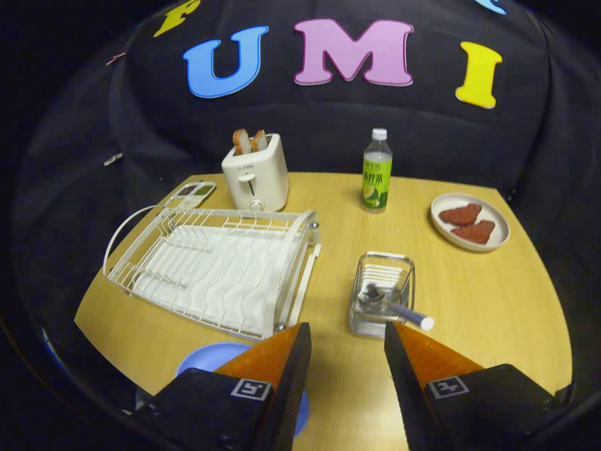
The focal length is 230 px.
From where the camera sits, does pixel (271, 233) lie nearer than pixel (177, 311)?
a. No b. Yes
a
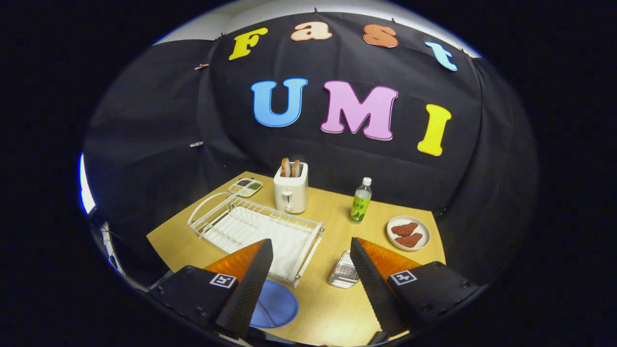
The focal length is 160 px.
From where the camera sits, does pixel (261, 157) lie nearer than pixel (386, 153)?
a. No b. Yes
a
